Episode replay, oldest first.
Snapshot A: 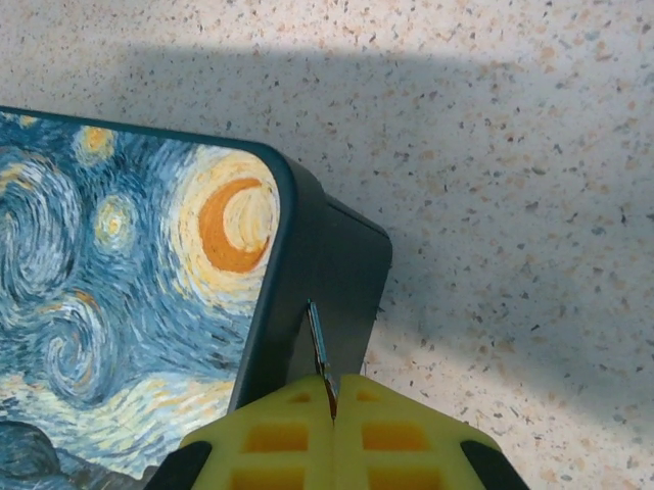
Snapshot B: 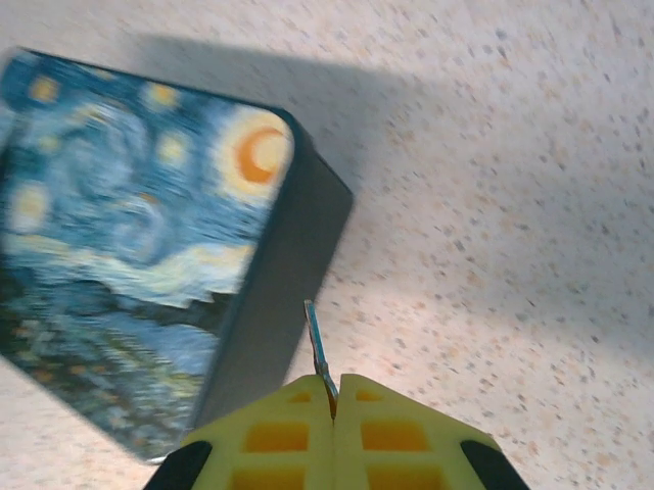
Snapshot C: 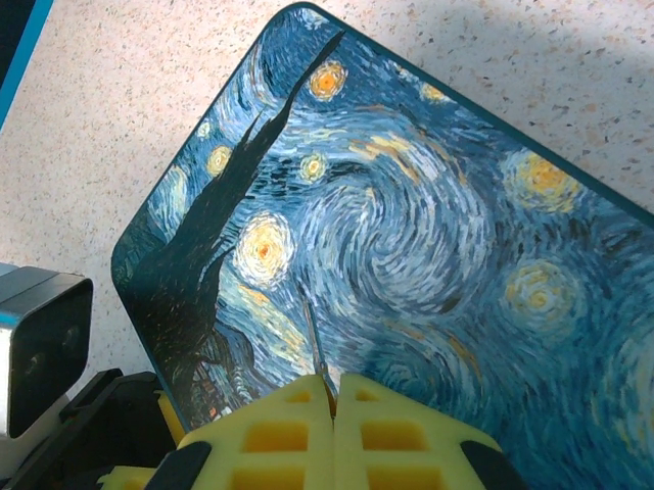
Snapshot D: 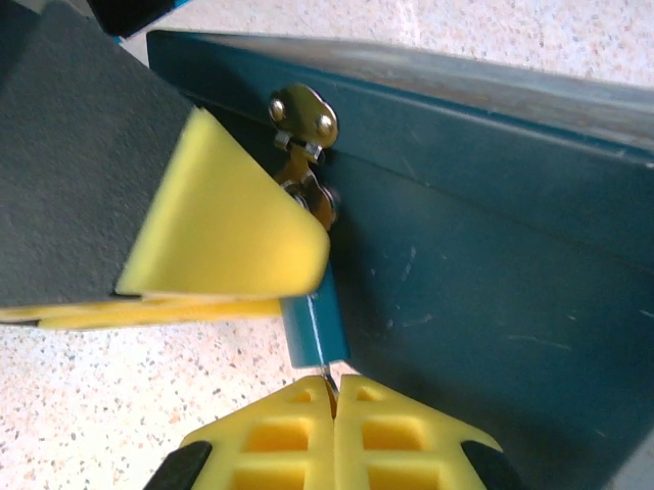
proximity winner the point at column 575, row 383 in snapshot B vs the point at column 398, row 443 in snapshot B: point at column 398, row 443 in snapshot B
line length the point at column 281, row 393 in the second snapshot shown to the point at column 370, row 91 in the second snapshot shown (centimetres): 17.4
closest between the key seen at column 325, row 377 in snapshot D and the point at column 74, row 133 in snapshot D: point at column 74, row 133 in snapshot D
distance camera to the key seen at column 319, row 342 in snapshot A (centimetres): 9.1
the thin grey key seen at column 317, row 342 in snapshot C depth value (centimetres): 11.3
